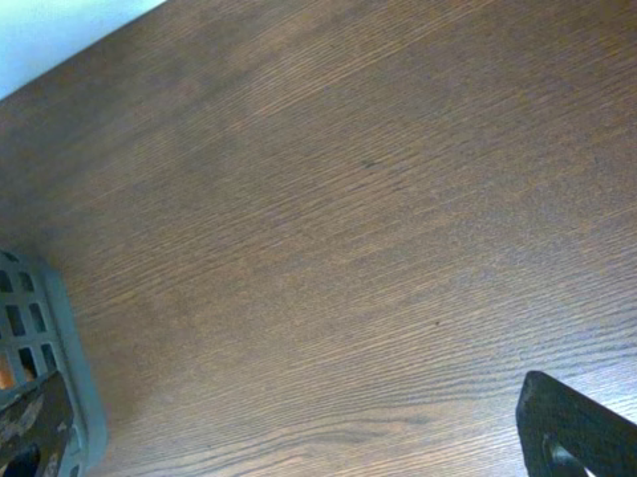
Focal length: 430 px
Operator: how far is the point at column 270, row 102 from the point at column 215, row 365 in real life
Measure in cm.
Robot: about 22.9 cm
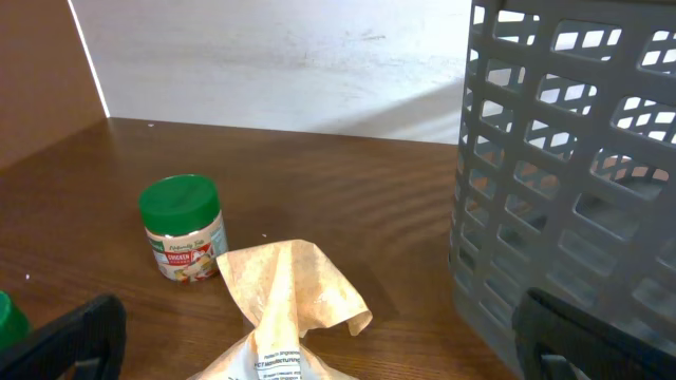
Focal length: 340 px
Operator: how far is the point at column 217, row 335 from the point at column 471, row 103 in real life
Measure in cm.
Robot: about 25.9 cm
